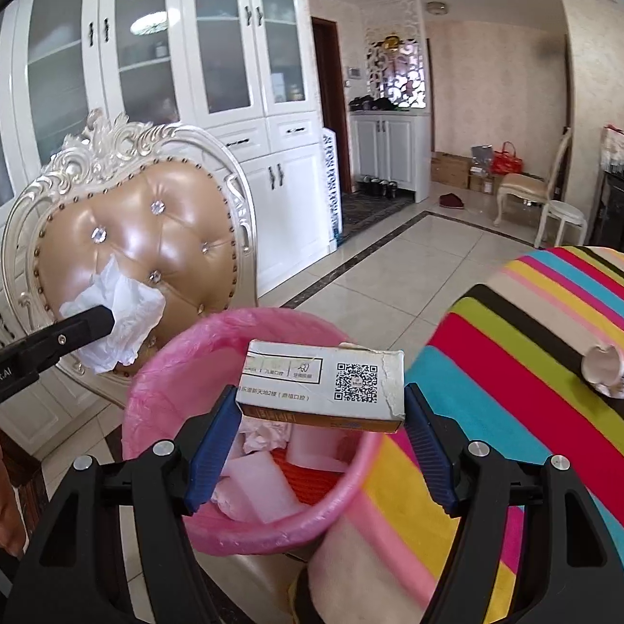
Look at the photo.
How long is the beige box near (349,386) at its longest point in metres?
0.065 metres
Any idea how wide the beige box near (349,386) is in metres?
0.033 metres
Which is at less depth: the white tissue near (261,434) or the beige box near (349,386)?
The beige box
